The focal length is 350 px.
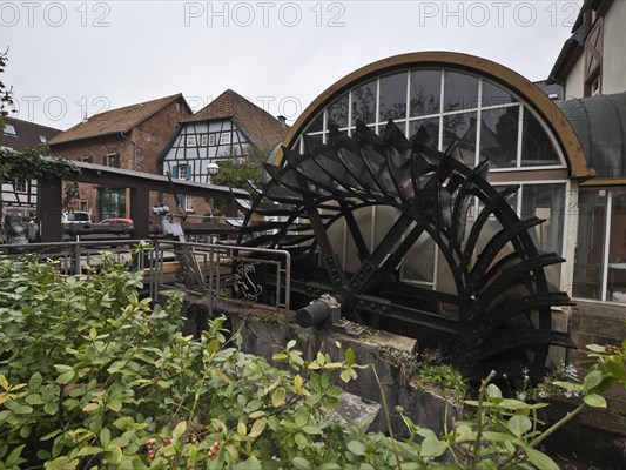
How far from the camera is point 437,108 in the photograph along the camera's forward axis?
5.93 meters

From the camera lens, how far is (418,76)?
6.02 meters

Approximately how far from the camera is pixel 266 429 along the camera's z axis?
1.27 metres

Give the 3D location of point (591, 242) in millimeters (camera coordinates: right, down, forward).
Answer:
(4648, 127, 5975)

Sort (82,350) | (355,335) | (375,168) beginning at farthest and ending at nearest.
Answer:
(375,168), (355,335), (82,350)

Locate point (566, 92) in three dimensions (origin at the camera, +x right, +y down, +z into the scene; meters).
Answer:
(10.00, -5.65, 14.07)

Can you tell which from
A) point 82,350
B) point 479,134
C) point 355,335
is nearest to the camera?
point 82,350

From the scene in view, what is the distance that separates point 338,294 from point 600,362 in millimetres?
4178

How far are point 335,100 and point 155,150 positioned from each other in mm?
20566

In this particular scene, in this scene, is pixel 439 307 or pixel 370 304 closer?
pixel 370 304

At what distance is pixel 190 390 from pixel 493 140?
596 cm

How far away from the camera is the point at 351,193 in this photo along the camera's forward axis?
5.04 meters

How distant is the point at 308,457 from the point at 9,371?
1249 millimetres

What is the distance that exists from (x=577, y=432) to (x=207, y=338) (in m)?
5.09

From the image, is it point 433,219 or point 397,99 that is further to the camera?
point 397,99

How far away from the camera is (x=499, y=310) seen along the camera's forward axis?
14.2 feet

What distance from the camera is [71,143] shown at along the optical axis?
24.9 m

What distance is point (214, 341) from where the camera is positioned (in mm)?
1346

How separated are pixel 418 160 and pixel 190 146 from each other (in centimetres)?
1972

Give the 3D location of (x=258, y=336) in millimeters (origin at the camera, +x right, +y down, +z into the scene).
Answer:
(-696, 1296, 4382)

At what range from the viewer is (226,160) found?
18.5 metres

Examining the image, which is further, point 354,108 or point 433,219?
point 354,108

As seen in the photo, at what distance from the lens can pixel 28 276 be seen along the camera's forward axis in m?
2.05
